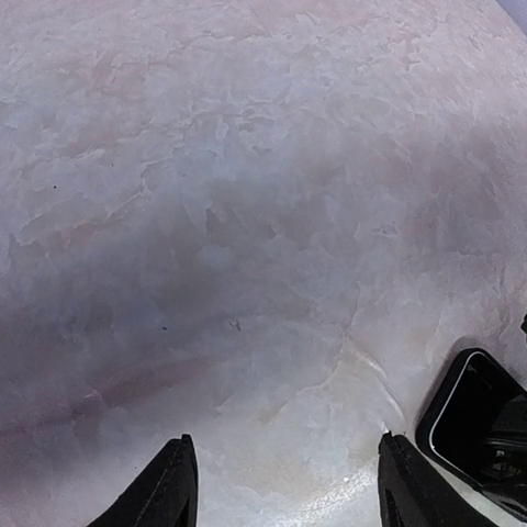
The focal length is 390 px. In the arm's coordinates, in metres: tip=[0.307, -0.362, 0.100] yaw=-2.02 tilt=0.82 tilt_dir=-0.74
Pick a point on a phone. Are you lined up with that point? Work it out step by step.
Phone: pixel (484, 430)
Where the gripper would land if lowered vertically: (231, 425)
Gap right in the image ≈ 0.157 m
Gap up in the image ≈ -0.020 m
Image right, in the arm's axes = (cos(yaw), sin(yaw)) = (cos(-2.02), sin(-2.02)) = (-0.434, -0.901)
Image up, in the arm's axes = (-sin(yaw), cos(yaw)) = (0.901, -0.434)
Move = gap right × image right + gap up × image up = 0.157 × (-0.434, -0.901) + (-0.020) × (0.901, -0.434) = (-0.086, -0.133) m
New position = tip + move = (0.307, -0.362) + (-0.086, -0.133) = (0.221, -0.495) m
Length of the move = √((-0.086)² + (-0.133)²) = 0.158 m
Lined up (within 0.02 m)? 0.158 ≥ 0.02, so no
